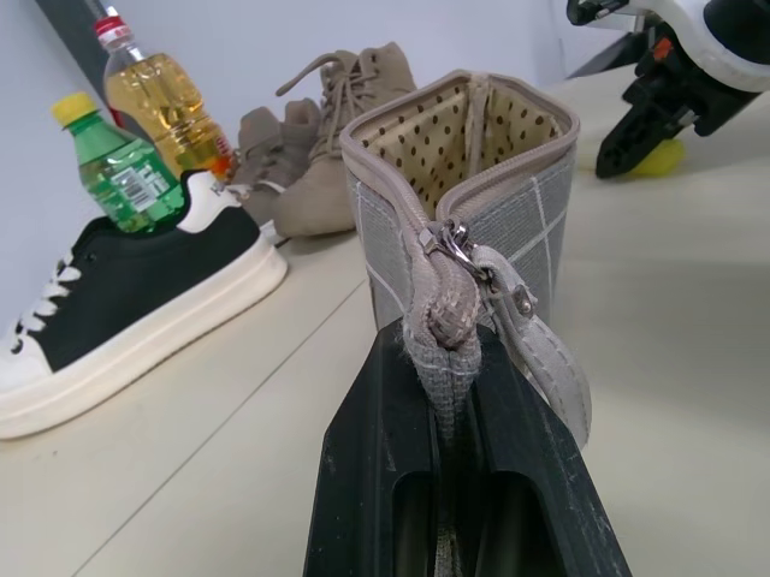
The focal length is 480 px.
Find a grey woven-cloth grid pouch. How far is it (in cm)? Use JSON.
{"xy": [472, 153], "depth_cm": 22.2}
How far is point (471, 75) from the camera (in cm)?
20.9
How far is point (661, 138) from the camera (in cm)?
28.4
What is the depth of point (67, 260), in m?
0.375
